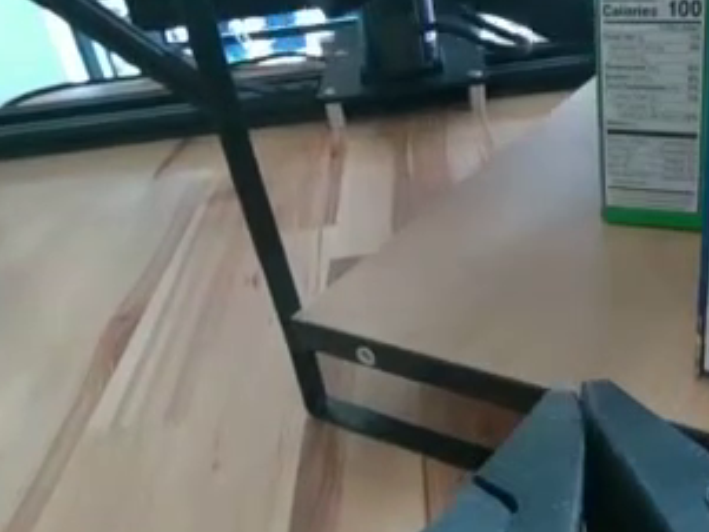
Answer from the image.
Query: Length of the straight line joining the surface at 472,471 and the surface at 234,384 (inches)?
Result: The real-world distance between the surface at 472,471 and the surface at 234,384 is approximately 4.5 inches.
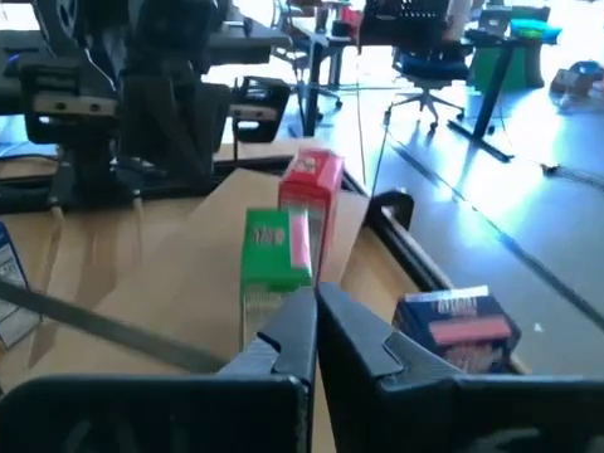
Query: Length of the straight line joining the surface at 569,290 and the surface at 503,237 (inches)?
Result: The real-world distance between the surface at 569,290 and the surface at 503,237 is approximately 15.6 inches.
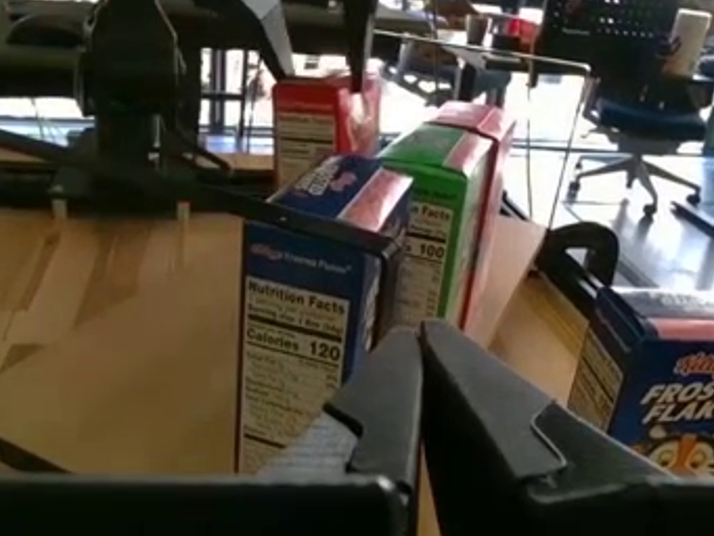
Query: Length of the straight line joining the surface at 622,179 and the surface at 262,26 (inches)?
Result: The real-world distance between the surface at 622,179 and the surface at 262,26 is approximately 139.8 inches.
